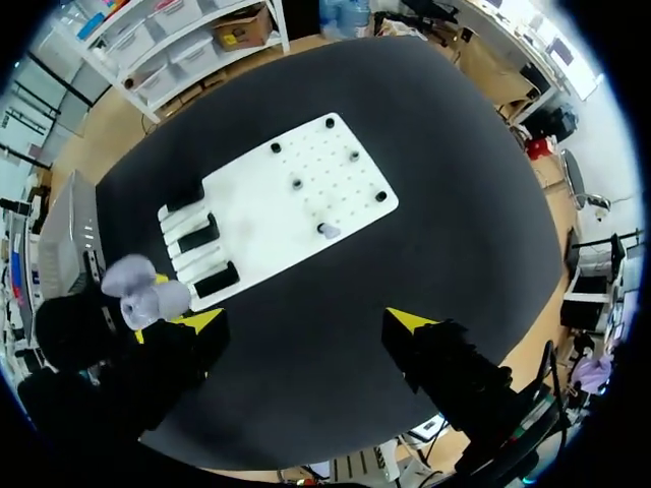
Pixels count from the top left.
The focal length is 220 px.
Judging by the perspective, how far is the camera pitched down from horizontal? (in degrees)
84 degrees
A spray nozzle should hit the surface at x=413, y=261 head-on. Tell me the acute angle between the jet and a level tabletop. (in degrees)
90 degrees
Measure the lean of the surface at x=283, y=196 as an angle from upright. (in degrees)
89 degrees
